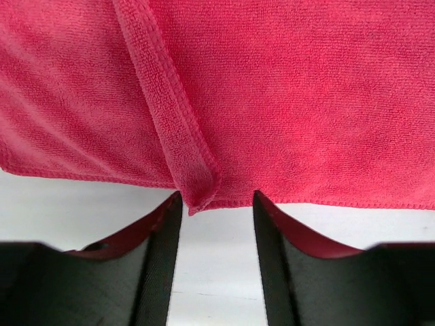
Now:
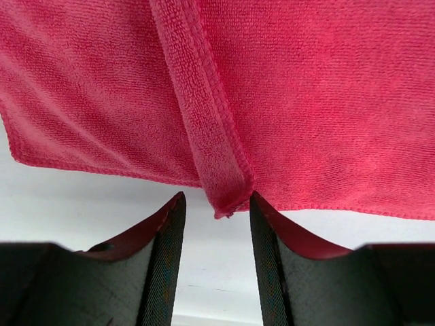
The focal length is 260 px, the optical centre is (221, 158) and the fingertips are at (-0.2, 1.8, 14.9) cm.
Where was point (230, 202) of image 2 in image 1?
[201, 199]
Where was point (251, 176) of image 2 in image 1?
[218, 173]
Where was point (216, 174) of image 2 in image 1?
[186, 172]
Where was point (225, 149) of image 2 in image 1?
[192, 148]
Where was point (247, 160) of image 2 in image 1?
[212, 159]
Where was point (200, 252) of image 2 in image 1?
[181, 255]
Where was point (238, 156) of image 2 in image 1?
[205, 155]
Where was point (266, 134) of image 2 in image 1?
[227, 135]
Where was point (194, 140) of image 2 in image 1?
[164, 142]
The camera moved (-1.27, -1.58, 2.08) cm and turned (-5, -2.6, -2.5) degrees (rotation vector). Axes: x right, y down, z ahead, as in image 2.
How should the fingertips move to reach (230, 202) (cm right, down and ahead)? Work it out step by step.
Same point in image 1: (201, 199)
Lens distortion: small
Without the rotation = (201, 199) rotated by (5, 2.6, 2.5) degrees = (212, 175)
Disparity in y = 175 - 202 = -27 px
Pixels from centre = 175 - 158 = 17 px
Depth = (focal length * move down - pixels from centre * move ahead) / disparity = (260 * (-1.58) - 17 * 2.08) / (-27) = (-410.8 - 35.36) / (-27) = -446.16 / (-27) = 16.5 cm
Right of the camera = (x - centre x) * depth / focal length = (230 - 221) * 16.5 / 260 = 0.6 cm
Down from the camera = (y - centre y) * depth / focal length = (202 - 158) * 16.5 / 260 = 2.8 cm
From the fingertips = (right, down, depth) - fingertips = (0.6, 2.8, 16.5) - (-0.2, 1.8, 14.9) = (0.8, 1.0, 1.6) cm
Would closing now pinch that exact spot? no
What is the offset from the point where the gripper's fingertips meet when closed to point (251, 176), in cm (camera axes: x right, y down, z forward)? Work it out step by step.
Same point in image 1: (218, 173)
Lens distortion: small
Without the rotation = (218, 173) rotated by (5, 2.6, 2.5) degrees = (230, 150)
Disparity in y = 150 - 176 = -26 px
Pixels from centre = 150 - 158 = -8 px
Depth = (focal length * move down - pixels from centre * move ahead) / disparity = (260 * (-1.58) - (-8) * 2.08) / (-26) = (-410.8 - (-16.64)) / (-26) = -394.16 / (-26) = 15.2 cm
Right of the camera = (x - centre x) * depth / focal length = (251 - 221) * 15.2 / 260 = 1.8 cm
Down from the camera = (y - centre y) * depth / focal length = (176 - 158) * 15.2 / 260 = 1.1 cm
From the fingertips = (right, down, depth) - fingertips = (1.8, 1.1, 15.2) - (-0.2, 1.8, 14.9) = (2.0, -0.7, 0.3) cm
Would closing now pinch that exact spot? maybe
